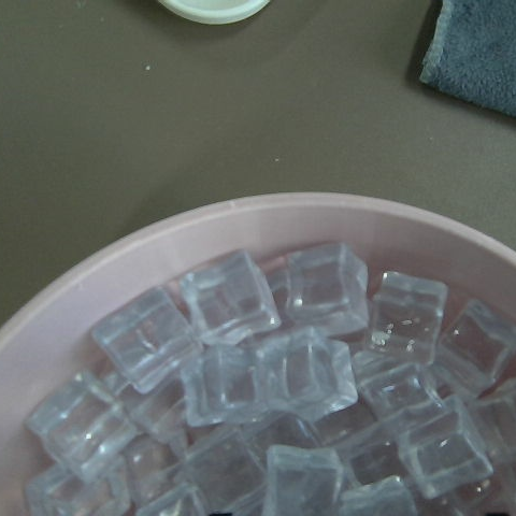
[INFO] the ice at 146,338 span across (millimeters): 25
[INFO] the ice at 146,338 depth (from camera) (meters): 0.154
